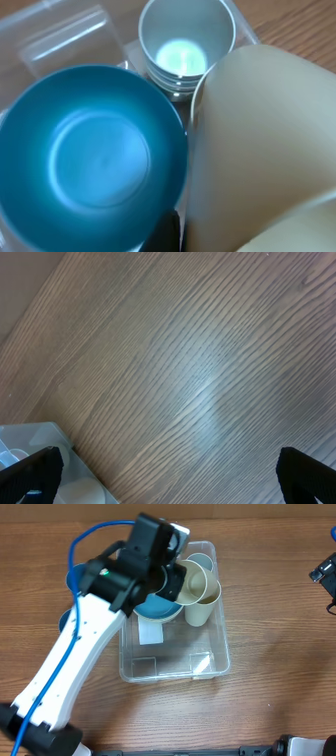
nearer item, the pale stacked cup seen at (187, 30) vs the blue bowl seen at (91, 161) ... the pale stacked cup
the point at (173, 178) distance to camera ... 12.4 in
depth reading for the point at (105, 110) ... 14.1 in
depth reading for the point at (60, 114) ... 13.5 in
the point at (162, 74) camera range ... 10.9 in
